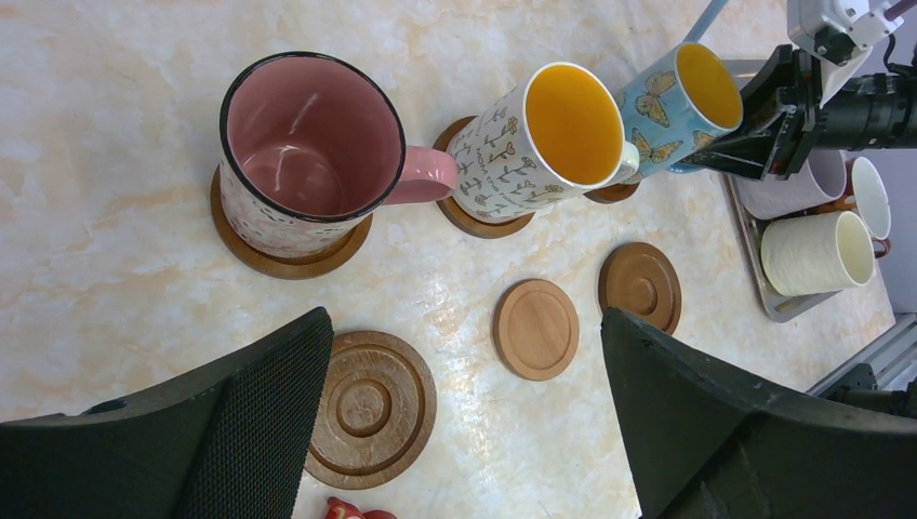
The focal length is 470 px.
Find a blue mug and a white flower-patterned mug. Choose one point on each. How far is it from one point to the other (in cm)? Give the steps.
Blue mug: at (679, 103), depth ≈ 36.4 cm
White flower-patterned mug: at (545, 119), depth ≈ 35.4 cm
Gap across the image ≈ 10.8 cm
Depth gap = 36.4 - 35.4 = 1.0 cm
Total distance = sqrt(gap across the image^2 + depth gap^2) = sqrt(10.8^2 + 1.0^2) = 10.8 cm
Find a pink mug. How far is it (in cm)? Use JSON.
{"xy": [319, 162], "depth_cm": 33.3}
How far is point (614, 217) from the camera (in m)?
0.488
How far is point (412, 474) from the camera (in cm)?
35.0
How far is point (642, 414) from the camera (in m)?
0.115
